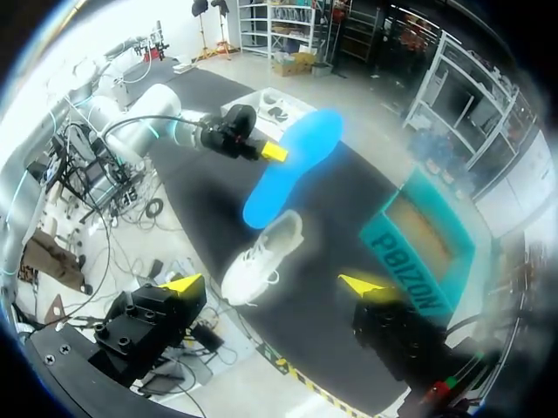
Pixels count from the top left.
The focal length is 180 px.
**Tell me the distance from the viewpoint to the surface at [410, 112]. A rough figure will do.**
Roughly 184 centimetres.

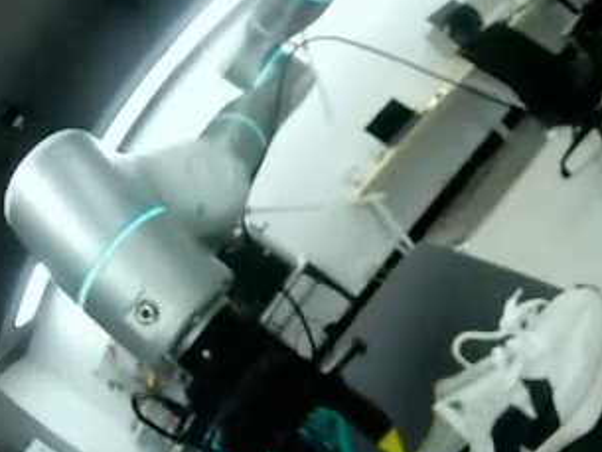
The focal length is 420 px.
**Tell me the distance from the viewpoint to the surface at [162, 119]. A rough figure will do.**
Roughly 325 centimetres.

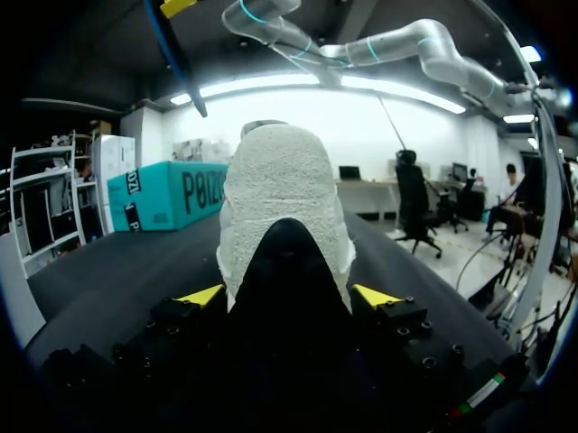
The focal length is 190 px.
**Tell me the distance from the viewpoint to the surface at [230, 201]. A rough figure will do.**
Roughly 10 centimetres.

